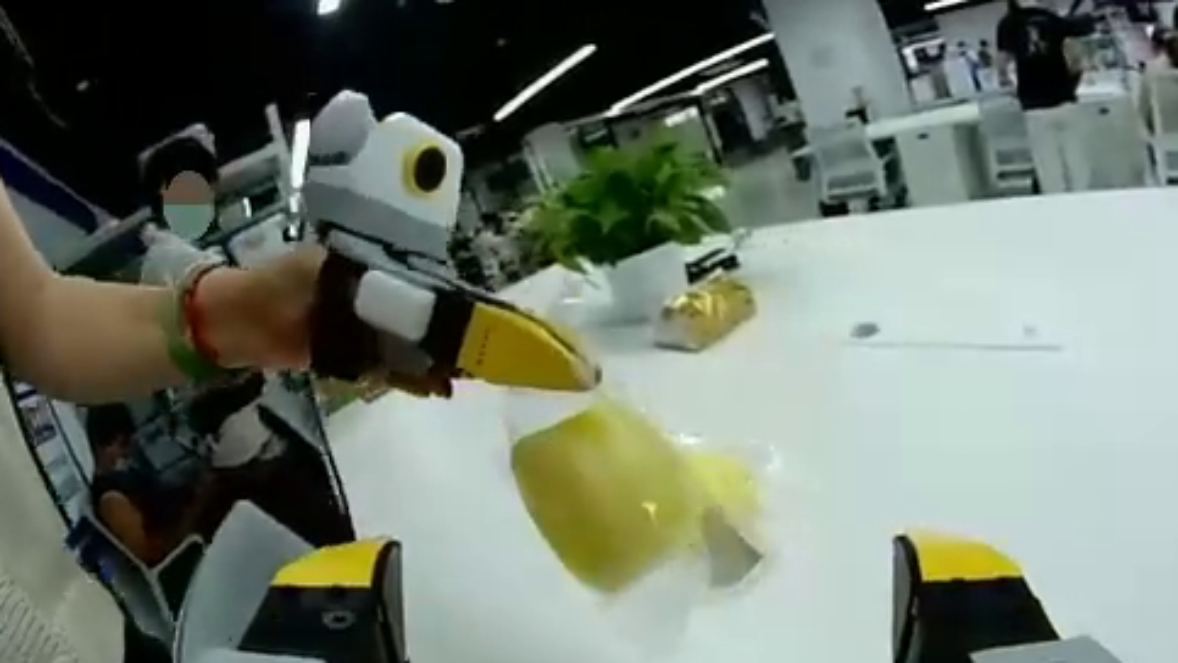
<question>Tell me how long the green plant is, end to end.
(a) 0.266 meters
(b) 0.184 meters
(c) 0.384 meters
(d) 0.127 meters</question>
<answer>c</answer>
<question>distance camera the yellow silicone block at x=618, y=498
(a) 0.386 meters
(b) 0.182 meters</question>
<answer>b</answer>
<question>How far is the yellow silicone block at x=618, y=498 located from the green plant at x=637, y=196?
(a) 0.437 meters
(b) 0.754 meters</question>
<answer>b</answer>
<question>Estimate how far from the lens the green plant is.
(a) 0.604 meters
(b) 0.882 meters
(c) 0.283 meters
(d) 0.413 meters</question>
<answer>b</answer>
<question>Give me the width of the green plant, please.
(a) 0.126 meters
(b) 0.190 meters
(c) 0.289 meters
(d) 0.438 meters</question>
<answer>b</answer>
